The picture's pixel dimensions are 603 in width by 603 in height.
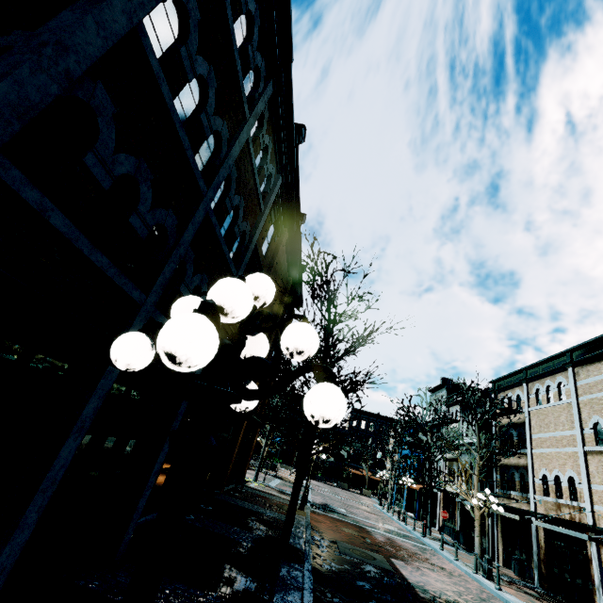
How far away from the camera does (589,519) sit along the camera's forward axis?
45.7 ft

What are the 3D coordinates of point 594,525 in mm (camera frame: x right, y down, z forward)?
(13332, 10164, 13695)

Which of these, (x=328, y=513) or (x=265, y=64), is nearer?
(x=265, y=64)

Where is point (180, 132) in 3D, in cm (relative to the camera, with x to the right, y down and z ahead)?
(-195, -272, 485)

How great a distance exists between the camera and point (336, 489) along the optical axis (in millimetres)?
42031

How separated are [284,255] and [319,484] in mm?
36340

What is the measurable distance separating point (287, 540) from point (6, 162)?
1099 cm

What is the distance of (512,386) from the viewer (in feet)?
72.5

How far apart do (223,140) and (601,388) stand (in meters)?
20.2

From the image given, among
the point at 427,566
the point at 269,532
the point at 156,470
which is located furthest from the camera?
the point at 427,566

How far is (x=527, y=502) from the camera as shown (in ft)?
58.6

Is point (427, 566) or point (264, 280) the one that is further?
point (427, 566)

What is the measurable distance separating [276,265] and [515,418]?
19.8 meters

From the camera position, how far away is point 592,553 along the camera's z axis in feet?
44.1

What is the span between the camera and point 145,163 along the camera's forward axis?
14.2ft

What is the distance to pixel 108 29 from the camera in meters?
3.22

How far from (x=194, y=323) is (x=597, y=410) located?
69.2 feet

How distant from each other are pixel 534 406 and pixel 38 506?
24.4m

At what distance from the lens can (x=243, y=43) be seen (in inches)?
257

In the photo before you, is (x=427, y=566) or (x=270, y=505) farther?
(x=270, y=505)

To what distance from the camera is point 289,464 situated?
52219 millimetres

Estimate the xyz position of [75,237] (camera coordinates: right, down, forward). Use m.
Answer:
(-2.60, -0.73, 3.48)

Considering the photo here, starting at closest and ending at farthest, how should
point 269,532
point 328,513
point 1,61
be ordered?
point 1,61 < point 269,532 < point 328,513
